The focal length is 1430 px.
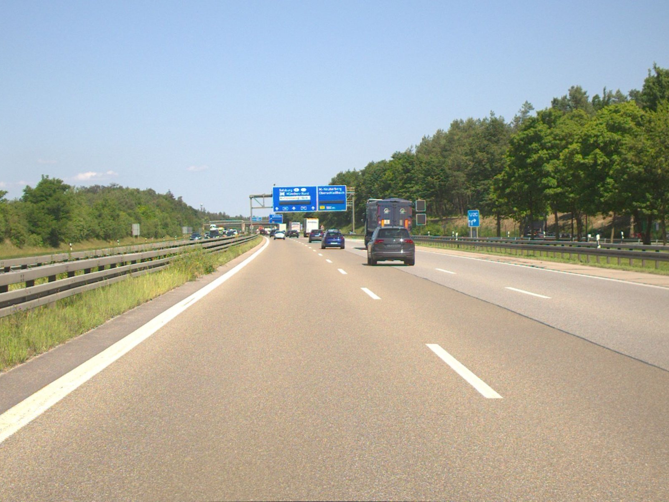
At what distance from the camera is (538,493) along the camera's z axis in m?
8.19

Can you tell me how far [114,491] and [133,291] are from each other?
1821 centimetres

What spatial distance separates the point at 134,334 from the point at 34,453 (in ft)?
32.8

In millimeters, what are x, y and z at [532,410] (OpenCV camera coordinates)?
(1625, 1298, 11756)

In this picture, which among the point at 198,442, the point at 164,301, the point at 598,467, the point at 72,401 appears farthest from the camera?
the point at 164,301

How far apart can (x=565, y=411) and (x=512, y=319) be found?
11486mm

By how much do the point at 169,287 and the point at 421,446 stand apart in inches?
861

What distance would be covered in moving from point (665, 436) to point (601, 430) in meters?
0.51

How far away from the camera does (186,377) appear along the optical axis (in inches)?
561

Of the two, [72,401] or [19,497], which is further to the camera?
[72,401]

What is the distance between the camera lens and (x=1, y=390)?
43.3ft

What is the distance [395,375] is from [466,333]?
5572mm

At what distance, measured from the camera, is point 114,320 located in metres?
22.3

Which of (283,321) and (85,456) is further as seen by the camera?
(283,321)

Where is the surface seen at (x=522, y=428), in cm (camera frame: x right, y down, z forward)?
(142, 133, 1082)

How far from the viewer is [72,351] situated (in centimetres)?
1702

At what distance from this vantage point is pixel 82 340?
1862 centimetres

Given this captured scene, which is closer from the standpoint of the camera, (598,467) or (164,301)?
(598,467)

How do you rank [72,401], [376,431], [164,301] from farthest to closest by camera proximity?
1. [164,301]
2. [72,401]
3. [376,431]

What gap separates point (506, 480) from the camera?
8567 millimetres

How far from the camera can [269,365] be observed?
15538 millimetres

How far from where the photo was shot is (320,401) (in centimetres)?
1242

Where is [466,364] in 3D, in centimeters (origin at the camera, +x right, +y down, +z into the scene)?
(143, 122, 1553)
